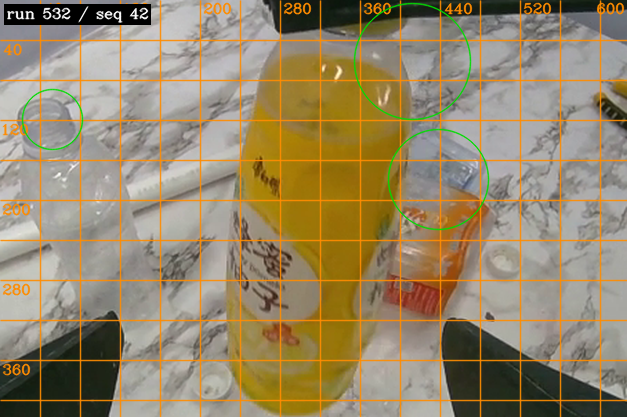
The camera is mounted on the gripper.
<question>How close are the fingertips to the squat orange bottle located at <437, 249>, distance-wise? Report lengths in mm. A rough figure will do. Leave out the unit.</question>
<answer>290</answer>
